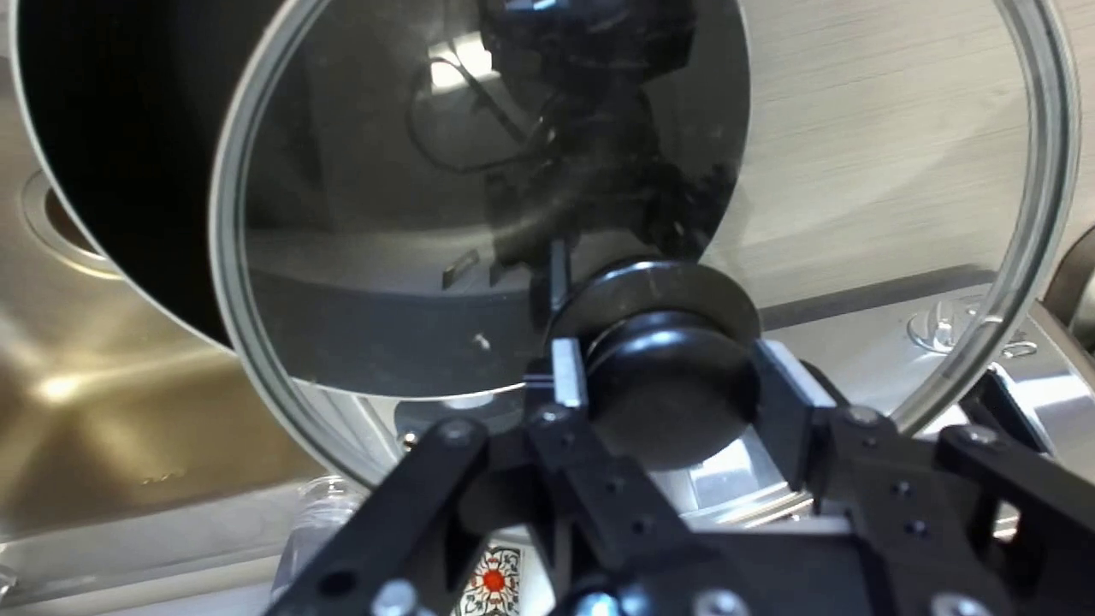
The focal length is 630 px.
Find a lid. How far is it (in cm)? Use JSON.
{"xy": [826, 148], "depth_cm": 35.7}
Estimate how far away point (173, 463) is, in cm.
56.5
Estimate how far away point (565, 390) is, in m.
0.139
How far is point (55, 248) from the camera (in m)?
0.577
